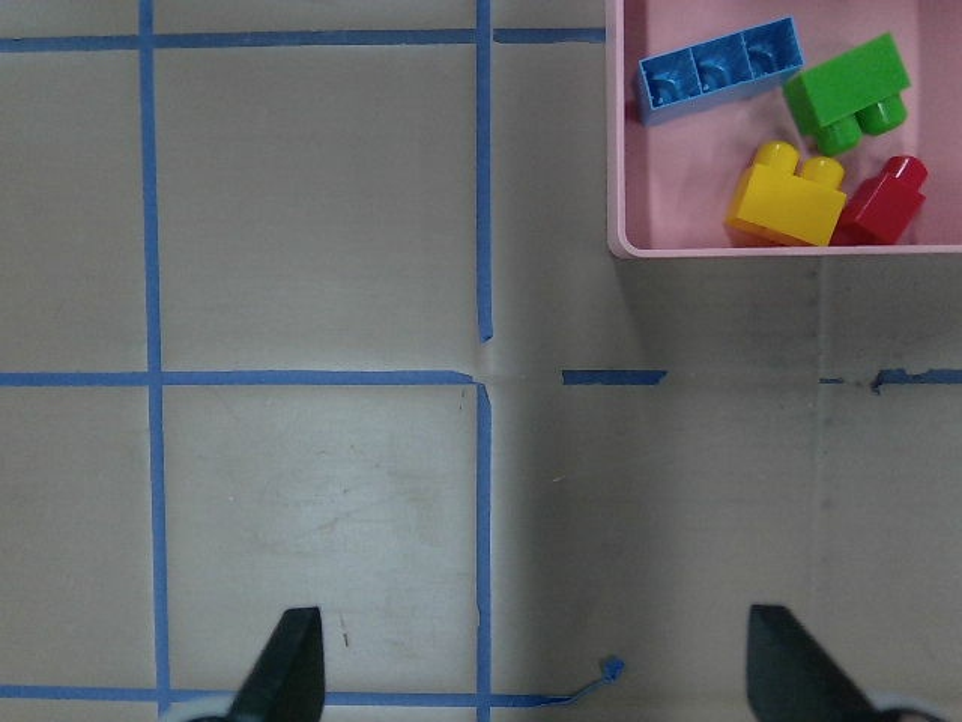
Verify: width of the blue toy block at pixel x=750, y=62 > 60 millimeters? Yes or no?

no

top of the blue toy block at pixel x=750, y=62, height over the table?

Its top is 49 millimeters up.

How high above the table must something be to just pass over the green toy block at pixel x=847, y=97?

Its top is 40 millimeters up.

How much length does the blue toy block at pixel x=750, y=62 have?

I'd put the blue toy block at pixel x=750, y=62 at 106 millimeters.

